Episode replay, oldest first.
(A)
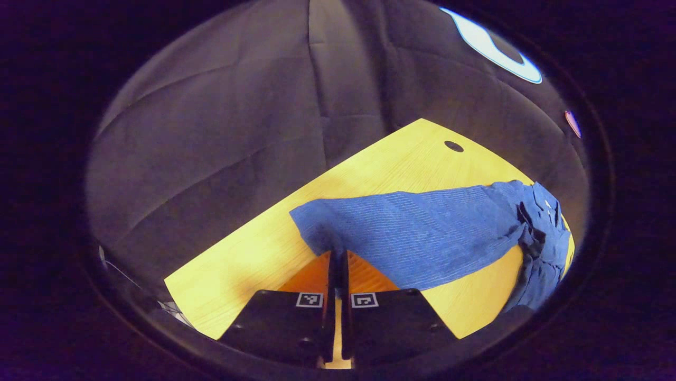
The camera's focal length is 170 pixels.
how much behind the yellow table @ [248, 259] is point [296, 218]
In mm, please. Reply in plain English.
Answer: That's about 40 mm.
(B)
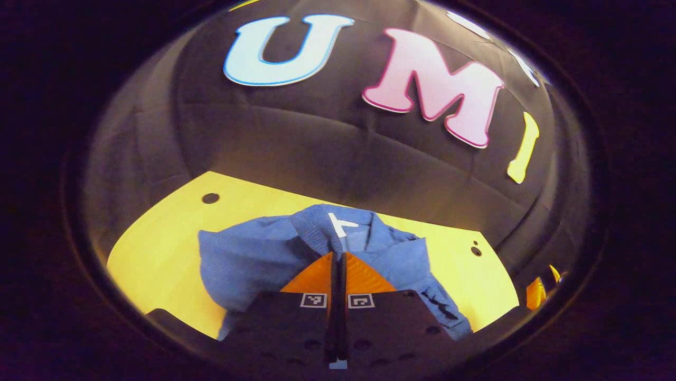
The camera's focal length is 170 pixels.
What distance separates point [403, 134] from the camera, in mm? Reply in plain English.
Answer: It's roughly 329 mm from the lens.
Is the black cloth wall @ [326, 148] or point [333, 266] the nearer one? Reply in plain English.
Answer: That's point [333, 266].
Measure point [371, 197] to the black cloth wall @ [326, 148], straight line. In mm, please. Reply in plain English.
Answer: About 188 mm apart.
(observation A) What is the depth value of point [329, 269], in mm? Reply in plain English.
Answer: Estimated at 113 mm.
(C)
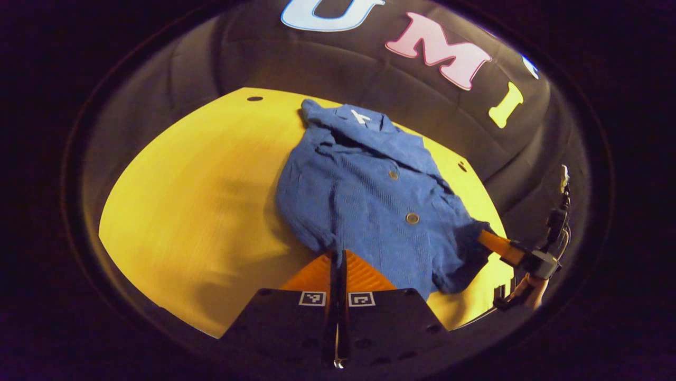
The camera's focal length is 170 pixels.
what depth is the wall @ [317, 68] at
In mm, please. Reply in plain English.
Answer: Looks like 401 mm.
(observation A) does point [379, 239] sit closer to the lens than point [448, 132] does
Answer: yes
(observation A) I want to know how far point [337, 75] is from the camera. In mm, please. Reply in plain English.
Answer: Looks like 396 mm.
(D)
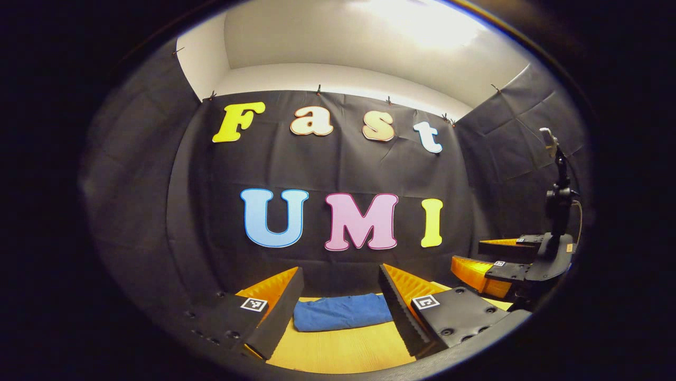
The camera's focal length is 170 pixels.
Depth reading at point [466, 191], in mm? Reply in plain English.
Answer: 842 mm or so.
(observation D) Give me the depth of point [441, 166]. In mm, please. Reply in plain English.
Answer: The depth is 855 mm.
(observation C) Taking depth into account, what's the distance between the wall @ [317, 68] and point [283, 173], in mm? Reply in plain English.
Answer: It's about 450 mm.
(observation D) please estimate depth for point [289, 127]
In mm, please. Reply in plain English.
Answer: Around 819 mm.
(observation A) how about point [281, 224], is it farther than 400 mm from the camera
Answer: no
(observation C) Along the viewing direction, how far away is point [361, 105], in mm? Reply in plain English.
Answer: About 518 mm from the camera.
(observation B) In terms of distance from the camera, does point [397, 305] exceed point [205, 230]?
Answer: no
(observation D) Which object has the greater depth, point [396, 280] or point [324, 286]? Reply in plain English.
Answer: Probably point [324, 286].
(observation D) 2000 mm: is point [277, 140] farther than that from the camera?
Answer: no
